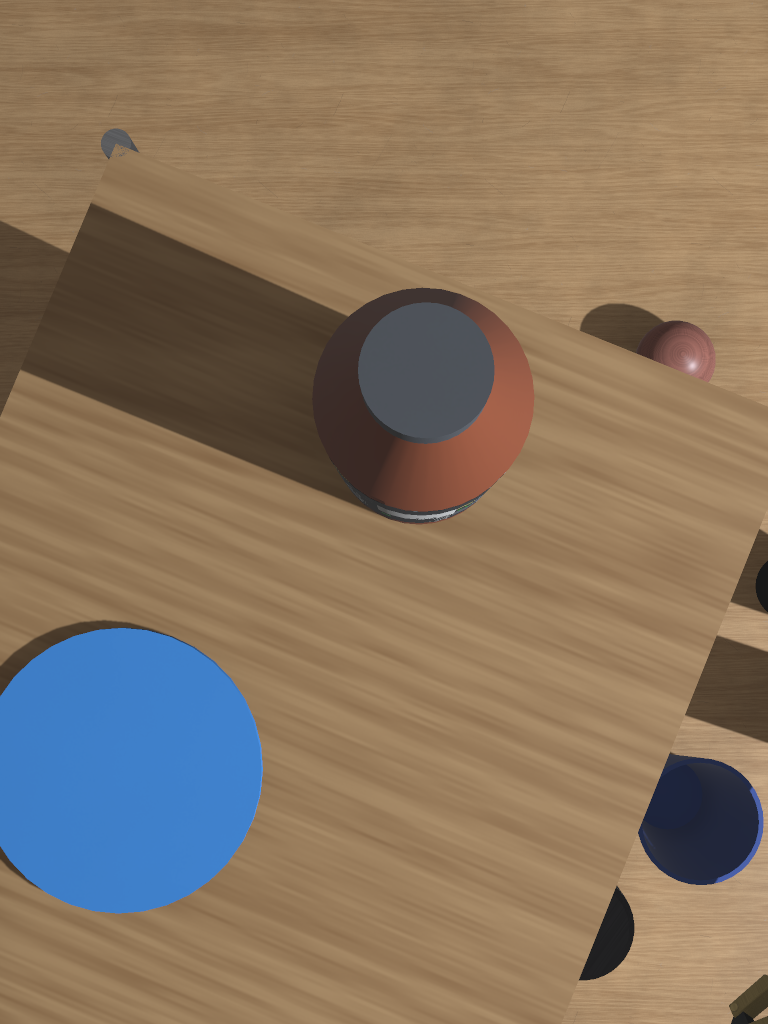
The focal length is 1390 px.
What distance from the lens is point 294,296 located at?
464 millimetres

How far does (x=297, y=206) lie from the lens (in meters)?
1.015

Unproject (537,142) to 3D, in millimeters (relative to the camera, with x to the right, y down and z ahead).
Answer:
(112, -270, 1014)

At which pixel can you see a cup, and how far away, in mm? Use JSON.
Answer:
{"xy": [701, 821], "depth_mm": 971}

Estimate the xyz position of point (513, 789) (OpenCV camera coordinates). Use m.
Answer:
(0.042, 0.091, 0.456)

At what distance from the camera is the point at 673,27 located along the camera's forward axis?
1.017m

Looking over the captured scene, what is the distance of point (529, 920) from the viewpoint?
1.489ft

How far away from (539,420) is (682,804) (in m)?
0.599

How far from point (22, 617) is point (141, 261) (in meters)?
0.125

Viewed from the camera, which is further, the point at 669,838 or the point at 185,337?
the point at 669,838

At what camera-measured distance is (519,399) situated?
343 millimetres

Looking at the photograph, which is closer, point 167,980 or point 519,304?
point 167,980

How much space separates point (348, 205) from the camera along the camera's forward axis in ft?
3.328

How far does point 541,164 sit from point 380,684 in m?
0.647

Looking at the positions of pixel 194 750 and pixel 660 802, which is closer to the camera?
pixel 194 750

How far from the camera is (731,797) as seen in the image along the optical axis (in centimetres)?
92.4

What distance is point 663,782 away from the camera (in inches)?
38.90

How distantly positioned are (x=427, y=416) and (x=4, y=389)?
766mm
